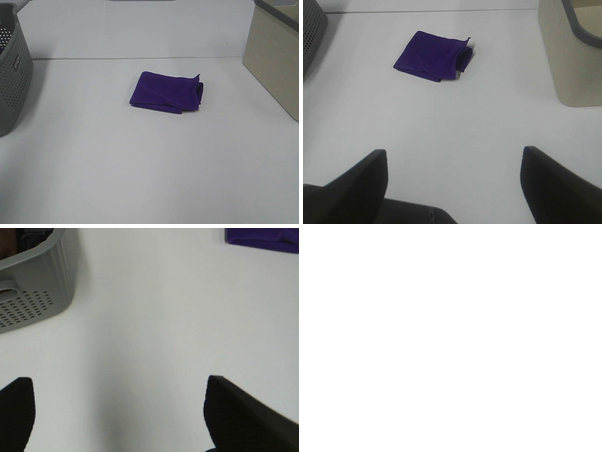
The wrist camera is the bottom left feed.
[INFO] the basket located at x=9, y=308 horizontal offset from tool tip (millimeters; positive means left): 137
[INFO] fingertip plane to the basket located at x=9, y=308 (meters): 0.24
